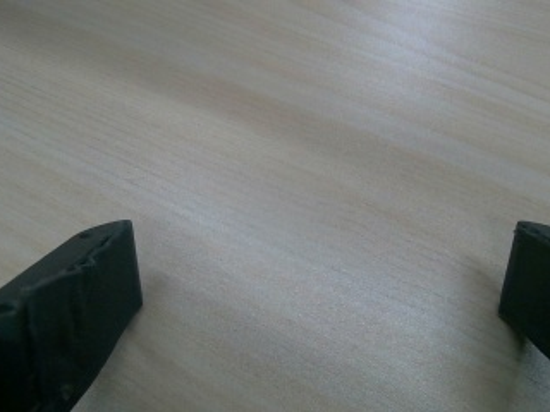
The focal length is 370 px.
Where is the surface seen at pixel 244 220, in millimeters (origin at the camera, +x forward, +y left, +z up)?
(115, 9, -4)

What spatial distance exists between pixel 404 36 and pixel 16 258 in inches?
6.13

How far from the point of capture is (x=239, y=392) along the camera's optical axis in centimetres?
9.6

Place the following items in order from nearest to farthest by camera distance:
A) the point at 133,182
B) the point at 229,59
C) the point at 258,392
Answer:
the point at 258,392 < the point at 133,182 < the point at 229,59

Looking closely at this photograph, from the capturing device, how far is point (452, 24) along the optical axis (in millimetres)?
148

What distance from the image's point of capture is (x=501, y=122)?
0.419ft

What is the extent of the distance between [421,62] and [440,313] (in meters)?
0.093

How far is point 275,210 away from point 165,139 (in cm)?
4.6

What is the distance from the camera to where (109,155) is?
0.126 m

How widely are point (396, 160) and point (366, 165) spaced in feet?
0.033

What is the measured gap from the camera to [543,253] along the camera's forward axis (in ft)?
0.234

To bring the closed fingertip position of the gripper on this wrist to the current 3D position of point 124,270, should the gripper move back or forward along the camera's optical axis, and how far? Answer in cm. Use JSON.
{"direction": "back", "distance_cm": 3.1}

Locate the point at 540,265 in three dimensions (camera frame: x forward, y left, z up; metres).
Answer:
(0.072, -0.053, -0.012)

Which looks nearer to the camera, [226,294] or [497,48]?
[226,294]

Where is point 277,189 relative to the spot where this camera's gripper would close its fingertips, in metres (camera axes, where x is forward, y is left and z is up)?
(0.007, 0.011, 0.012)

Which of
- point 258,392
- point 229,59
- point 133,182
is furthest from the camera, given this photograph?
point 229,59

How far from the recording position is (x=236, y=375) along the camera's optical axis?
0.098 meters

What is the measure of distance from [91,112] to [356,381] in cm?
12.3

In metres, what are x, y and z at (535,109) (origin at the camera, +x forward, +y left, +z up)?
(0.130, -0.093, 0.035)

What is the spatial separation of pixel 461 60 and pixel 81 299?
14.7 centimetres

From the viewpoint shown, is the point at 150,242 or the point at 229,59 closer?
the point at 150,242

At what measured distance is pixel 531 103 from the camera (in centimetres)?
13.1

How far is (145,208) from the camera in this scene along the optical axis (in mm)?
118

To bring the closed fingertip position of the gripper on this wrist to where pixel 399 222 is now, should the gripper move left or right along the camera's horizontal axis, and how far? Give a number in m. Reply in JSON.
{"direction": "right", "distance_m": 0.027}

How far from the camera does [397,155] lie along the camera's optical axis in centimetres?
12.4

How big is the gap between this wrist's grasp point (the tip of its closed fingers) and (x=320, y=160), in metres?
0.025
